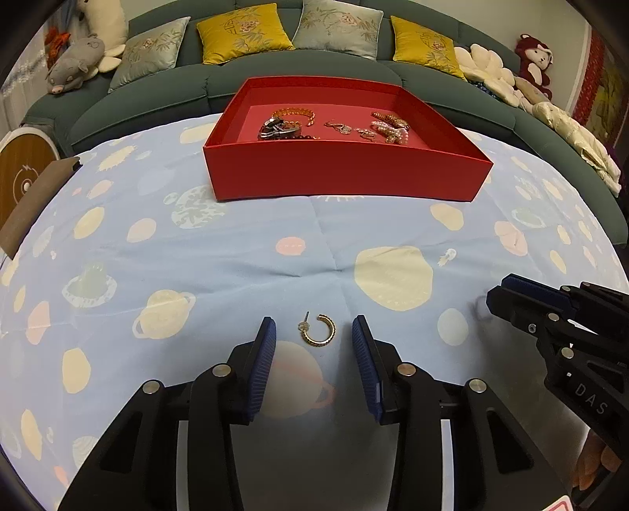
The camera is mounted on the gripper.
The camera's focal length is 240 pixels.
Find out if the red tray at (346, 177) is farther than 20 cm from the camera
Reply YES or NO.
NO.
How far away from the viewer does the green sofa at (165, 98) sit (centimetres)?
Approximately 57.8 cm.
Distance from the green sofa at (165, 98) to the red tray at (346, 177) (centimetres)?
Approximately 84.8 cm.
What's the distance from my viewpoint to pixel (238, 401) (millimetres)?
Approximately 66 mm.
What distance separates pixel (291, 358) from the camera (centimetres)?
Approximately 11.7 cm.
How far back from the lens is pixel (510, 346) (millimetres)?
Approximately 120 mm.
